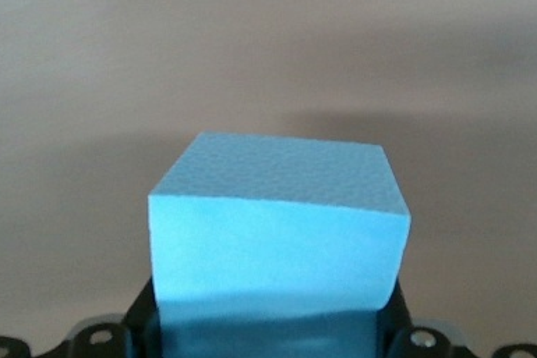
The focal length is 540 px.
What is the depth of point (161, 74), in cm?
24.9
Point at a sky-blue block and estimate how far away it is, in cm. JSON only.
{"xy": [279, 233], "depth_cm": 12.3}
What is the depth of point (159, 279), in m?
0.126
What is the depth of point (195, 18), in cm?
24.8
